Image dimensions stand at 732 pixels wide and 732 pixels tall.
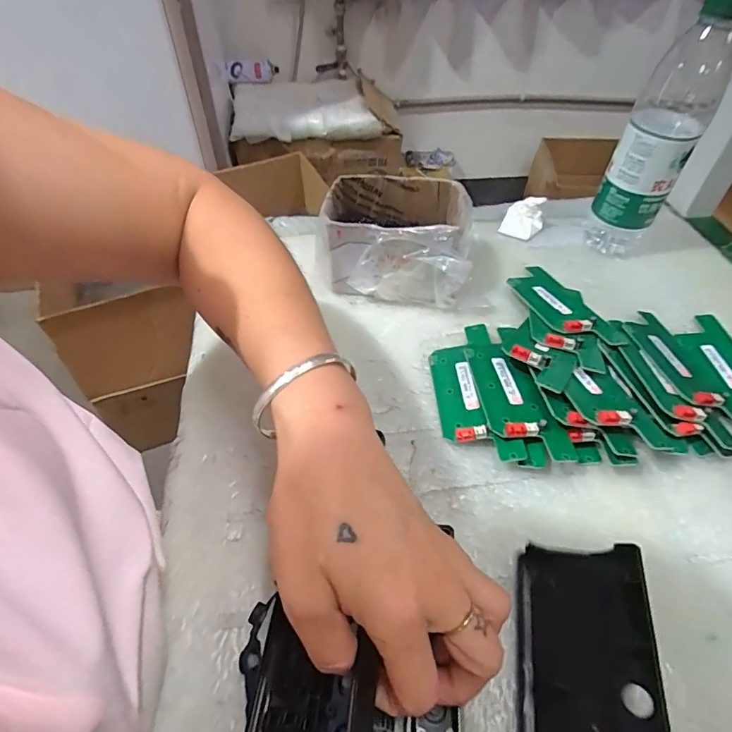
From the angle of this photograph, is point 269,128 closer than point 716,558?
No

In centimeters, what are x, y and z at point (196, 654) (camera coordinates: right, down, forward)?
(-9.4, 16.0, 26.2)

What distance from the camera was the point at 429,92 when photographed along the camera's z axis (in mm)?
1904

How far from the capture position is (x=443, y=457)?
1.124 feet

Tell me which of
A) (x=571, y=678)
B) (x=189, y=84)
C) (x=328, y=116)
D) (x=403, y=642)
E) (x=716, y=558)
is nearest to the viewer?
(x=403, y=642)

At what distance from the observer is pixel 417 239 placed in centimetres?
40.6

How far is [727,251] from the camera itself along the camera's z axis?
0.536 m

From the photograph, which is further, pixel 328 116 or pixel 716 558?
pixel 328 116

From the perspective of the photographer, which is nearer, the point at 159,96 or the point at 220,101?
the point at 159,96

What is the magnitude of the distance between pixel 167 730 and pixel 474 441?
24.8 cm

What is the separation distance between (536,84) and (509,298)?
6.013 ft

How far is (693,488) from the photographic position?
13.05 inches

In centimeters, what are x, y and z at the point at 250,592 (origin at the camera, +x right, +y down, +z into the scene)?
(-7.0, 13.6, 28.5)

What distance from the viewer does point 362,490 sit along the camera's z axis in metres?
0.197

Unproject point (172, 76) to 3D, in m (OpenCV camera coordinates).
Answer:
(-0.447, -0.668, 1.090)

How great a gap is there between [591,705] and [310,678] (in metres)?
0.141

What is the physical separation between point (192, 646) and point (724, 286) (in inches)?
22.01

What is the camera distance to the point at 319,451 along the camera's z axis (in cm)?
20.2

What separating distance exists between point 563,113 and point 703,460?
6.271ft

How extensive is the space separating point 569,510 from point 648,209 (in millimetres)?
325

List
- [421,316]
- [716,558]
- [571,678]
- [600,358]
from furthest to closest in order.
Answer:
[421,316]
[600,358]
[716,558]
[571,678]

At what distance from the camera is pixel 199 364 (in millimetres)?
406

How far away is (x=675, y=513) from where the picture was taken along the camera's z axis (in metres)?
0.319
